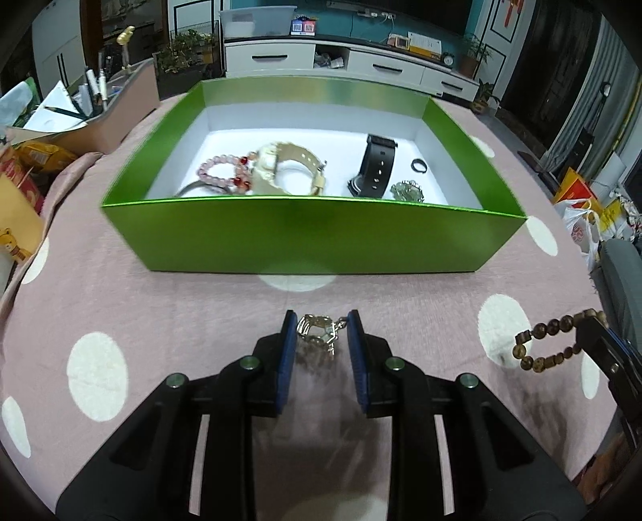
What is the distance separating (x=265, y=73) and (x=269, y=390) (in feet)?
6.028

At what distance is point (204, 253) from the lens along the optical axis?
14.1 centimetres

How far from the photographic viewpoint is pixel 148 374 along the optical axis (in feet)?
0.385

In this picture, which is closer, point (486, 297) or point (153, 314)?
point (153, 314)

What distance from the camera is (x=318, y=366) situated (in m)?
0.139

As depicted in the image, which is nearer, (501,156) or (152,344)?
(152,344)

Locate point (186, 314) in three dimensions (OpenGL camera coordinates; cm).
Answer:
(-9.1, -4.1, -14.5)

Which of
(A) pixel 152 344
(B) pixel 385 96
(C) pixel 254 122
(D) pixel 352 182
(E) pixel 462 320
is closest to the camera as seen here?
(A) pixel 152 344

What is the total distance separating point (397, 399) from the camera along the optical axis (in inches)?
2.55

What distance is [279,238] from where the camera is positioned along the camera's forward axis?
0.133m

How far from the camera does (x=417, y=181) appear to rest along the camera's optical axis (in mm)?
245

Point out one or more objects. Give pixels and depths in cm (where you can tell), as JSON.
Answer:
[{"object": "black watch", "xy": [373, 166], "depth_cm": 16.4}, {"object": "small gold-coloured trinket", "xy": [318, 329], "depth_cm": 11.8}, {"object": "green box", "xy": [313, 241], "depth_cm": 13.6}, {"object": "cream watch", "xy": [287, 168], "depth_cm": 23.1}, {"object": "pink bead bracelet", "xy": [223, 174]}]

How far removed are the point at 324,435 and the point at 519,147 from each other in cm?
257.0

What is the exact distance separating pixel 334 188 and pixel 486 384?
0.212m

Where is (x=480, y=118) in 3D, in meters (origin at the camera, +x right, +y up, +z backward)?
(1.531, 1.298, -1.734)

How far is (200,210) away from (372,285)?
12.3 centimetres

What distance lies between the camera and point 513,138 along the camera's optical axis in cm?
167.9

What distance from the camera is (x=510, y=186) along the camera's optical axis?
28.7 centimetres
